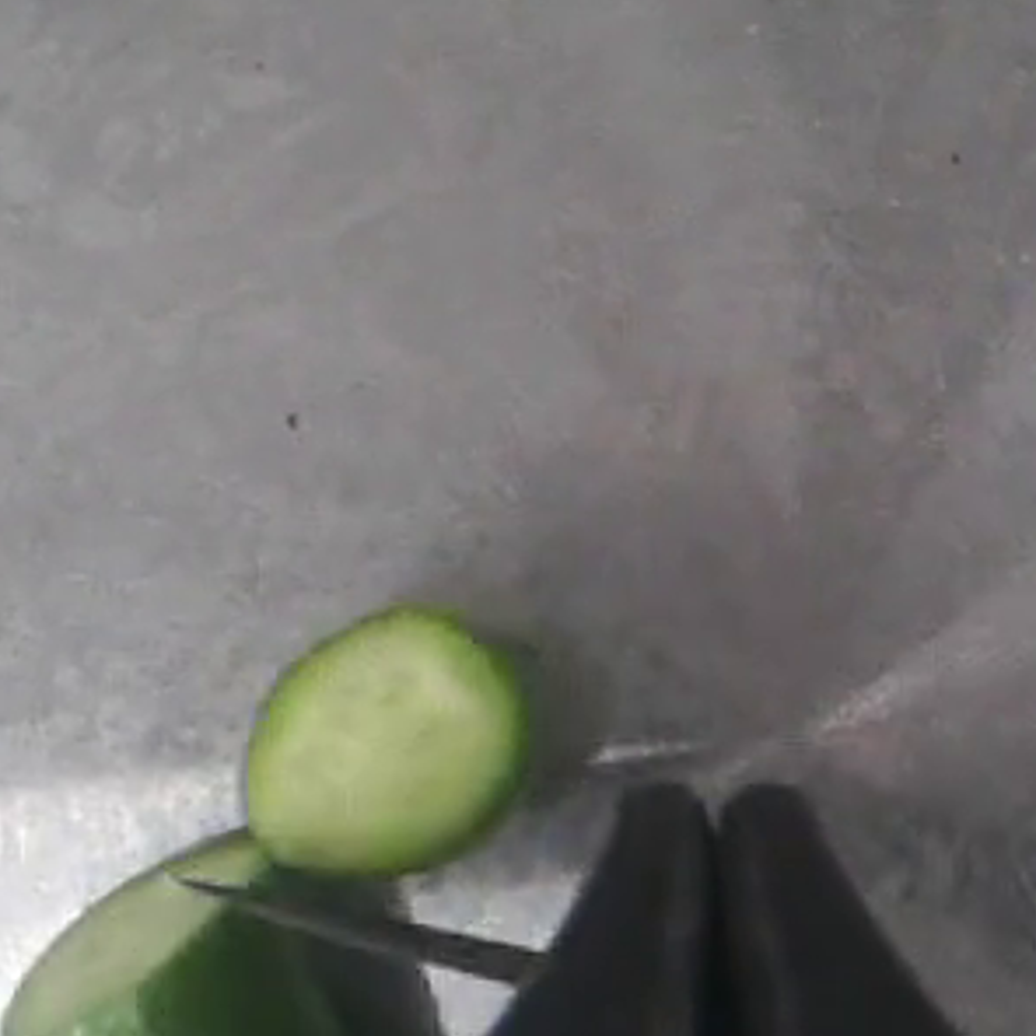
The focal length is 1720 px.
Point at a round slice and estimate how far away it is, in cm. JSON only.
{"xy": [358, 733], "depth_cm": 14.5}
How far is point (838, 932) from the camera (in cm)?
9.4
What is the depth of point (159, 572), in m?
0.162
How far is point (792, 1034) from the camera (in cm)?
8.4
